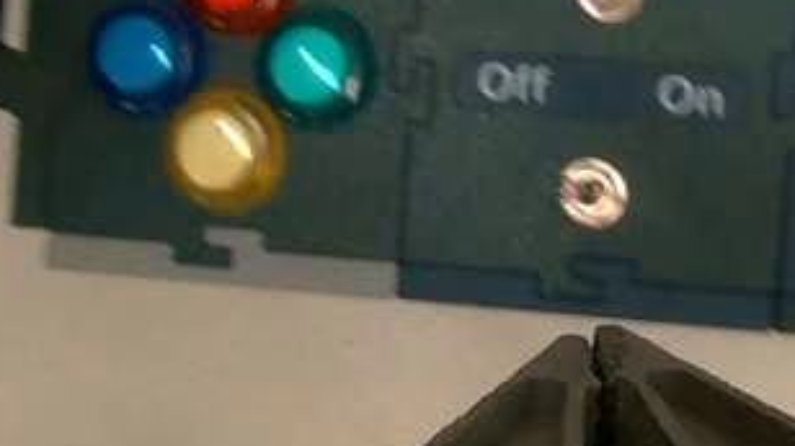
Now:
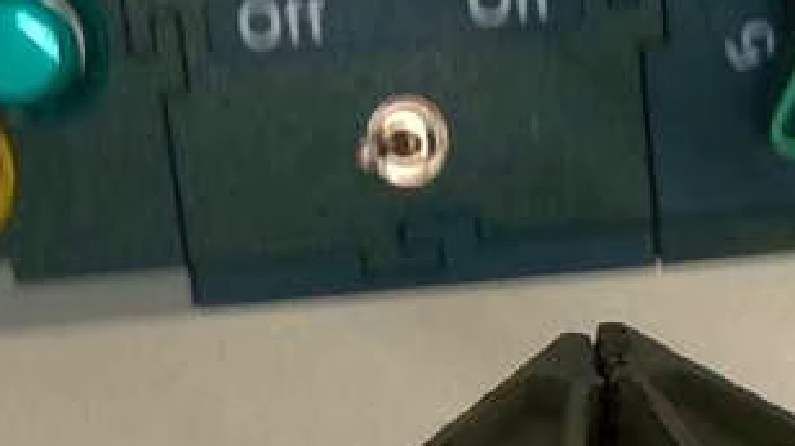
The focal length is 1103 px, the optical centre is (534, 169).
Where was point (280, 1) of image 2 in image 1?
[512, 68]
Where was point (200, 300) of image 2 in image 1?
[402, 292]
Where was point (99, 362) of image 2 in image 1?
[273, 348]
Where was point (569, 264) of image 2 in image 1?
[701, 316]
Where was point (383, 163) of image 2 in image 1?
[569, 207]
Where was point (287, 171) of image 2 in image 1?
[493, 200]
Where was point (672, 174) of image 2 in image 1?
out of view
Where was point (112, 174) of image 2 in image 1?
[357, 177]
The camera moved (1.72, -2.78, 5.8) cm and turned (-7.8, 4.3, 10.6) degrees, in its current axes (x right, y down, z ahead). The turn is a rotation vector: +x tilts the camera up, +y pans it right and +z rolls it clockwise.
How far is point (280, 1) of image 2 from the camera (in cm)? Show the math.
In image 1: (512, 68)
Lens distortion: small
Without the rotation = (512, 68) rotated by (7.8, -4.3, -10.6) degrees = (395, -73)
Disparity in x = 395 - 280 = 115 px
Pixels from centre = 395 - 534 = -139 px
Depth = (focal length × move right - pixels from centre × move ahead) / disparity = (1103 × 1.72 - (-139) × 5.8) / 115 = (1897.16 - (-806.2)) / 115 = 2703.36 / 115 = 23.5 cm
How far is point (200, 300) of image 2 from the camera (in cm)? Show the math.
In image 1: (402, 292)
Lens distortion: small
Without the rotation = (402, 292) rotated by (7.8, -4.3, -10.6) degrees = (330, 173)
Disparity in x = 330 - 200 = 130 px
Pixels from centre = 330 - 534 = -204 px
Depth = (focal length × move right - pixels from centre × move ahead) / disparity = (1103 × 1.72 - (-204) × 5.8) / 130 = (1897.16 - (-1183.2)) / 130 = 3080.36 / 130 = 23.7 cm
